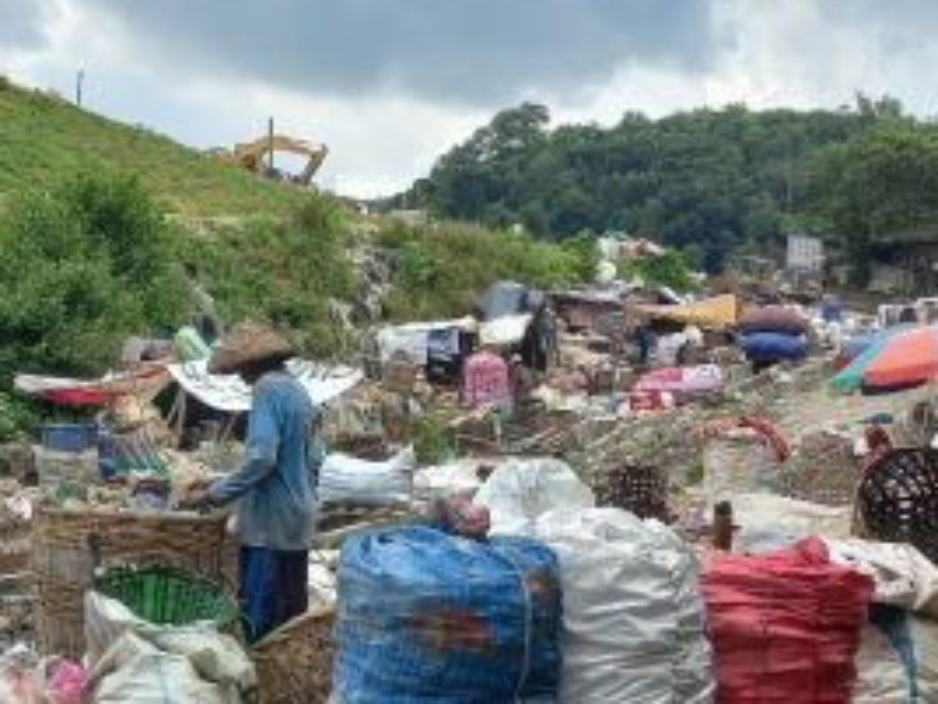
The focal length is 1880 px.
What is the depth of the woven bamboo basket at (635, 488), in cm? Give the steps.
Edge pixels: (600, 491), (669, 491)
Real size ≈ 34.0 cm
Size in the image = 669 − 600 = 69 px
Distance = focal length × real size ÷ size in the image = 1880 × 34.0 ÷ 69 = 926.4 cm
